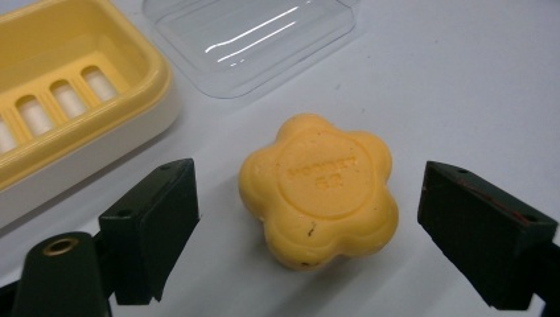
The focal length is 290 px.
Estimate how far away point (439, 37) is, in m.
0.202
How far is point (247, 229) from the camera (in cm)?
13.2
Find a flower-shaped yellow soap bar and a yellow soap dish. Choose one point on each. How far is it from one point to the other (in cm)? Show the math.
Flower-shaped yellow soap bar: pixel (313, 178), depth ~ 10.7 cm
Yellow soap dish: pixel (86, 75), depth ~ 16.4 cm
Difference in the image plane ~ 13.6 cm
Depth difference = 16.4 - 10.7 = 5.7 cm
Total distance = sqrt(difference in the image plane**2 + depth difference**2) = sqrt(13.6**2 + 5.7**2) = 14.7 cm
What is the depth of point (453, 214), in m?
0.078
